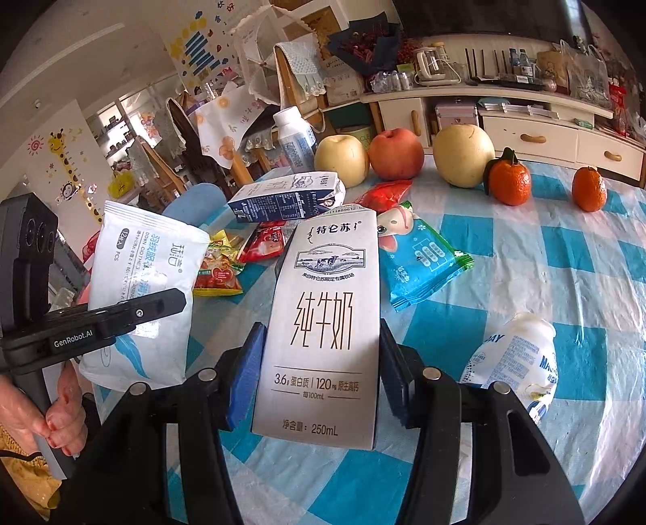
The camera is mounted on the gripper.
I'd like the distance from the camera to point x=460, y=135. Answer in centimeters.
Maybe 21cm.
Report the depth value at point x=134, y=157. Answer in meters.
1.45m.
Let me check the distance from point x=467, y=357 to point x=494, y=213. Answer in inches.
It comes to 6in.
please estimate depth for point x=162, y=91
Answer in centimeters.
Its depth is about 310cm.
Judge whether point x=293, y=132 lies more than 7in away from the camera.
yes
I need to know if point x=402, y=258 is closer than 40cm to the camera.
yes
